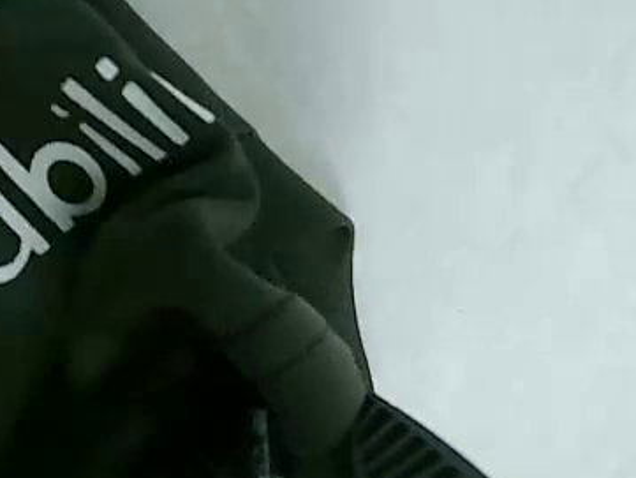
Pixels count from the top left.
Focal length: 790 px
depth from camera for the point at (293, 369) Looks like 11.9 centimetres.
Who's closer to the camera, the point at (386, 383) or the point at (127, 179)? The point at (127, 179), I think.
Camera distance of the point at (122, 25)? 13.6 centimetres, roughly.
